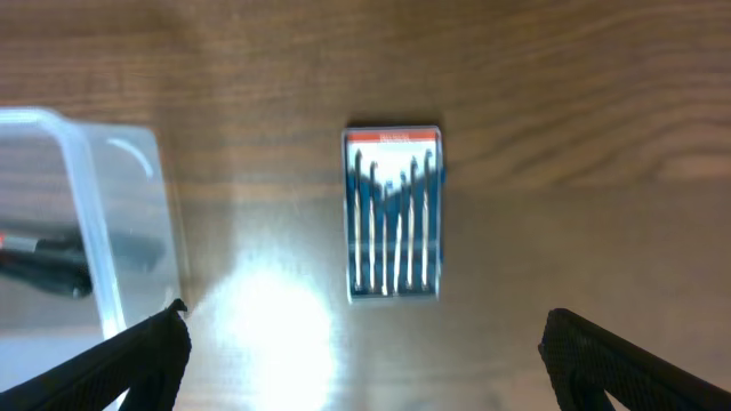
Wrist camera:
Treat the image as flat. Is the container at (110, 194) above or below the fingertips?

above

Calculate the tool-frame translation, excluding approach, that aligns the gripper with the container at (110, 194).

192 millimetres left and 38 millimetres down

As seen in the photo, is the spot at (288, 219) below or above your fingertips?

above

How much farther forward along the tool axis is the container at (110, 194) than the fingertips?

182 millimetres

